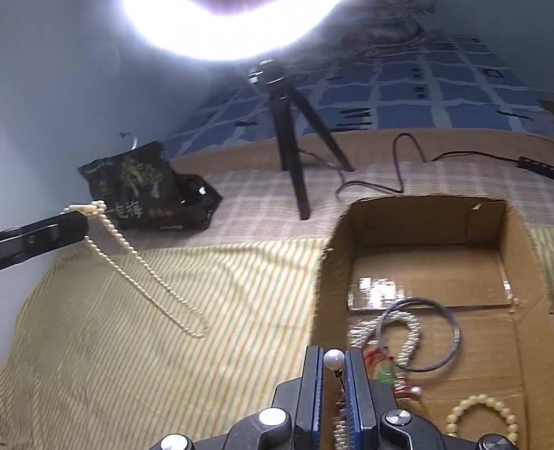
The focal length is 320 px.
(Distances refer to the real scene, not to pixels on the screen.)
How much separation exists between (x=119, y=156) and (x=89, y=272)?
0.212 m

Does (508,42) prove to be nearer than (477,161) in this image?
No

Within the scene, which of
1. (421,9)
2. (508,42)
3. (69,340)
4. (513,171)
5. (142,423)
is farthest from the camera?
(508,42)

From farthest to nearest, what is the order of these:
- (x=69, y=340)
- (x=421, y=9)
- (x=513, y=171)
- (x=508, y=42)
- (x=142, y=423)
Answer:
1. (x=508, y=42)
2. (x=421, y=9)
3. (x=69, y=340)
4. (x=513, y=171)
5. (x=142, y=423)

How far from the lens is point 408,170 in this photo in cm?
41.4

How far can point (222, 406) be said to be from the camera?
9.99 inches

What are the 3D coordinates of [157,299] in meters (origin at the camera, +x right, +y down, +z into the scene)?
(-0.157, 0.090, 0.381)

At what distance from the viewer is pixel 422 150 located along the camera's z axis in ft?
1.437

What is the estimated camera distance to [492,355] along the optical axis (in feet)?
0.656

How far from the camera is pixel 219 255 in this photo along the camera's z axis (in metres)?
0.399

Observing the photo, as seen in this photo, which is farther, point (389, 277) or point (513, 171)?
point (513, 171)

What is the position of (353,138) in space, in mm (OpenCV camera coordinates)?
(126, -149, 516)

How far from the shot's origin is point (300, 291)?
0.318 meters

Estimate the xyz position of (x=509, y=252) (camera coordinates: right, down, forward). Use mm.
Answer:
(215, 19, 238)

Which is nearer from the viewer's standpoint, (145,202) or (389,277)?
(389,277)

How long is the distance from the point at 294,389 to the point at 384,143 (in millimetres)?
464

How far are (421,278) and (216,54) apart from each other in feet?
1.099

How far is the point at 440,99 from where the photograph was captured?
23.68 inches

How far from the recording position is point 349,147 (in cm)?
49.8

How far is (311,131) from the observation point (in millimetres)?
621

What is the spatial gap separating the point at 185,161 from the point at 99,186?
0.219m

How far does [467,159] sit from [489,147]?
59 mm

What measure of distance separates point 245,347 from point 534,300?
10.44 inches
